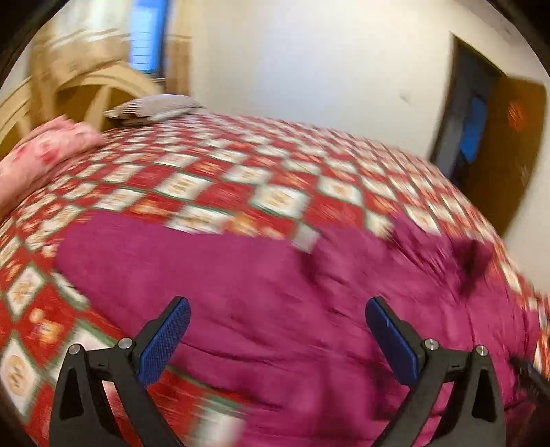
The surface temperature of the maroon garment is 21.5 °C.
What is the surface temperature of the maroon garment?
21.5 °C
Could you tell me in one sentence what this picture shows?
A robot gripper with blue-padded fingers is over a bed with a red and cream patterned cover, where a purplish-maroon garment is laid out in a bedroom.
How much further from the lens than the spot at pixel (339, 311) is the spot at pixel (303, 58)? In cm, please. Number only.
125.9
How far from the camera would you say the bedspread seen at (241, 178) is? In cm, please. Number only.
40.4
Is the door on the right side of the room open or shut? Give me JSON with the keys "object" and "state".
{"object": "door", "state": "open"}
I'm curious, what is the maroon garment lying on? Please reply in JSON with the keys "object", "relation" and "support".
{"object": "maroon garment", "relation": "on", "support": "bed"}
